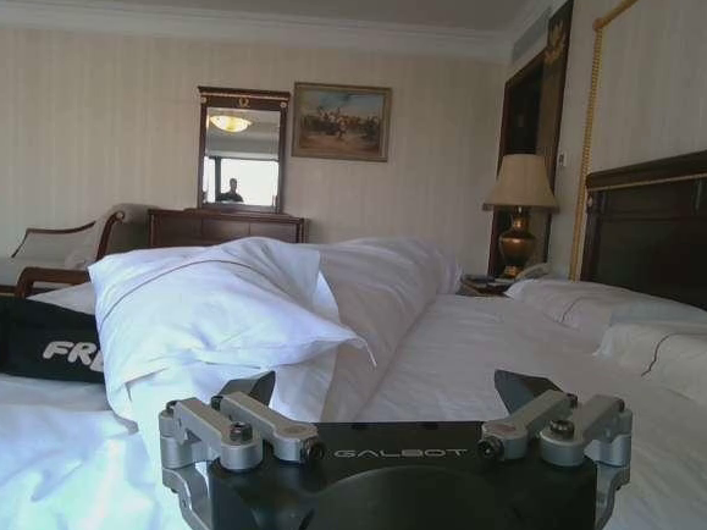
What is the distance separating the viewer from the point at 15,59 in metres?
3.836

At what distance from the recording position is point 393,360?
43.08 inches

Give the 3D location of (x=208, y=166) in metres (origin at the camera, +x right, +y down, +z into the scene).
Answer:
(-1.176, -0.796, 3.917)

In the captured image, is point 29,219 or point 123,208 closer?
point 123,208

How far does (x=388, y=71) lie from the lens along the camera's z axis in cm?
390.5

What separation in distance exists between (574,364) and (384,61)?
10.967 feet

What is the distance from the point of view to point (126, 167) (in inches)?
154.88

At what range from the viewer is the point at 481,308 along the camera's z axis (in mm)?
1894

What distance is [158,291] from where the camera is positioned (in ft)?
1.948

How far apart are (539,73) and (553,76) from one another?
0.451 metres

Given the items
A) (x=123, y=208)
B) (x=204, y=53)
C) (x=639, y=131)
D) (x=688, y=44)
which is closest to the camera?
(x=688, y=44)

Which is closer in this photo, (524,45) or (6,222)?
(524,45)

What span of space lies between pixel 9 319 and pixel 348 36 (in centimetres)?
368.8

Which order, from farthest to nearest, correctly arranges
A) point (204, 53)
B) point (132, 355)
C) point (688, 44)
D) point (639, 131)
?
1. point (204, 53)
2. point (639, 131)
3. point (688, 44)
4. point (132, 355)

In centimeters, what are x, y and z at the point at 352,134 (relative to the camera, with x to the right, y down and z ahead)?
(-0.9, -106.2, 394.4)

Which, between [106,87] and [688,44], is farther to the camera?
[106,87]

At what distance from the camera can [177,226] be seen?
354.1 cm

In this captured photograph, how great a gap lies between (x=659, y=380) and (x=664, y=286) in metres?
0.868

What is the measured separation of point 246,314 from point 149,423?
149 millimetres

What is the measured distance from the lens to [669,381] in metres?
1.006

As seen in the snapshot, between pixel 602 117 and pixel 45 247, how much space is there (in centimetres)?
402.7

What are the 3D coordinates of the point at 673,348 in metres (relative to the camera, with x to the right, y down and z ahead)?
(0.701, 0.183, 1.036)

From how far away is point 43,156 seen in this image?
3908 mm
